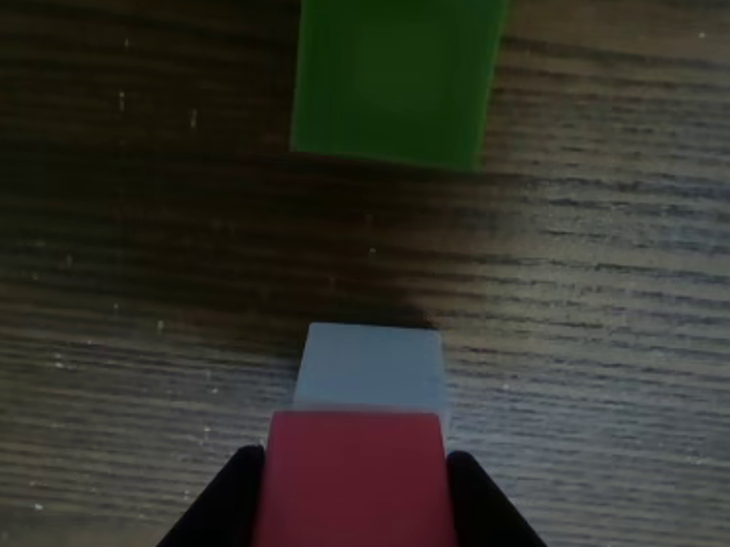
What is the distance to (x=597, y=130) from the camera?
0.363ft

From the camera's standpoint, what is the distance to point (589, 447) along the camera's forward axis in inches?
5.42

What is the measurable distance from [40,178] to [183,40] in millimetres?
38

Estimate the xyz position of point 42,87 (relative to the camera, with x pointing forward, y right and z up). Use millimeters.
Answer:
(110, -57, 33)

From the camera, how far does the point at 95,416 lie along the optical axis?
0.452 ft

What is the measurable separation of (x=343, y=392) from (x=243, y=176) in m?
0.043

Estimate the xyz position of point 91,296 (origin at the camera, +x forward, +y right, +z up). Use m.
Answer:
(0.126, -0.055, -0.005)

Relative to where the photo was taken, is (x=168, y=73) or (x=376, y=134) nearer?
(x=376, y=134)

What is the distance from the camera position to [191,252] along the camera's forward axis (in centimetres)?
12.2

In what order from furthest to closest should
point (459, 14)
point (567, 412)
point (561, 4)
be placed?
1. point (567, 412)
2. point (561, 4)
3. point (459, 14)

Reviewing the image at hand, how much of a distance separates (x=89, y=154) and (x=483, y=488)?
88mm

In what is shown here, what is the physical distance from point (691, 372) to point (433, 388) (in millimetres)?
57

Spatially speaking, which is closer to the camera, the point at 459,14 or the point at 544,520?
the point at 459,14

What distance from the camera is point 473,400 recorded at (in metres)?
0.134

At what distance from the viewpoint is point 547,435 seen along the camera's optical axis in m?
0.137

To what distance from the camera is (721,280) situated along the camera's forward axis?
0.121 meters

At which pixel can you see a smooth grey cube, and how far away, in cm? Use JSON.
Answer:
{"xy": [374, 372], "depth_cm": 11.4}

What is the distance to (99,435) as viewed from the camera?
0.140 meters
